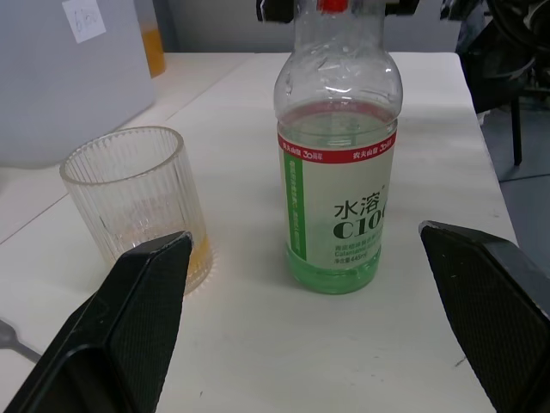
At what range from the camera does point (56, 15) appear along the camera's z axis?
0.346 m

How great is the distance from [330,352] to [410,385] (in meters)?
0.042

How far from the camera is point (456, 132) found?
0.374 m

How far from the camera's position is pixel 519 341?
0.061 meters

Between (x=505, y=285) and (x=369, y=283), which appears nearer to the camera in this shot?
(x=505, y=285)

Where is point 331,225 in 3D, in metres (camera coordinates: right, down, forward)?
(0.031, 0.011, 0.183)

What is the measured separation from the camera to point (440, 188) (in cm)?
29.6

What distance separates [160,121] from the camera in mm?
469

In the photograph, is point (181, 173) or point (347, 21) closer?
point (347, 21)

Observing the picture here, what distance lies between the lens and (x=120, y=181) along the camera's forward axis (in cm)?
16.7

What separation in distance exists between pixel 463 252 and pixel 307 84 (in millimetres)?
106

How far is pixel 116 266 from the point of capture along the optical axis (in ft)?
0.241

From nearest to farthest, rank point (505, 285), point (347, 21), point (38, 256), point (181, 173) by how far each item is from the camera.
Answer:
point (505, 285)
point (347, 21)
point (181, 173)
point (38, 256)

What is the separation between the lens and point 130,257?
7.6cm

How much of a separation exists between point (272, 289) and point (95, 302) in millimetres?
166

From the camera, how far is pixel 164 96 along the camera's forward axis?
0.551 m

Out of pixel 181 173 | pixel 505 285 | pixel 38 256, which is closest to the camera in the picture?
pixel 505 285

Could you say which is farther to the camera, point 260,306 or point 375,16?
point 260,306

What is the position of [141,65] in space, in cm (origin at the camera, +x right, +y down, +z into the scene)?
(-18.8, -19.7, 47.5)

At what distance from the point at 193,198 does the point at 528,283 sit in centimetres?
17.5

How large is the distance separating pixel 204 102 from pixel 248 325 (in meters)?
0.397

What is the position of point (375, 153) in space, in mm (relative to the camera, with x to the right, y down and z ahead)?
(48, -25, 162)

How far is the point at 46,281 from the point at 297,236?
0.619 ft
